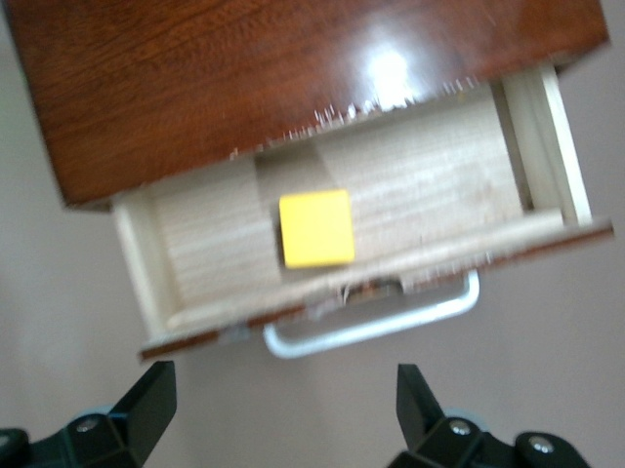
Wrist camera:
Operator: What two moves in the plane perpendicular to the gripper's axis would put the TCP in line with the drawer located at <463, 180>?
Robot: In the end effector's frame, pointing the fingers straight at the drawer located at <463, 180> calls for a shift of 5in right and 3in up.
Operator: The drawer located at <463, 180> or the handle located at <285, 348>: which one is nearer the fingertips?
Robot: Closest is the handle.
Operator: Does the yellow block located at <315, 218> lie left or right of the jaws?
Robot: Confirmed: right.
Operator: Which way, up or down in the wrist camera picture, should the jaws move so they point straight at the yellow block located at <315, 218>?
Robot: Go up to aim at the yellow block located at <315, 218>.
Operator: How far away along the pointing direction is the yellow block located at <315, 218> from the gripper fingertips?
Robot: About 4in.
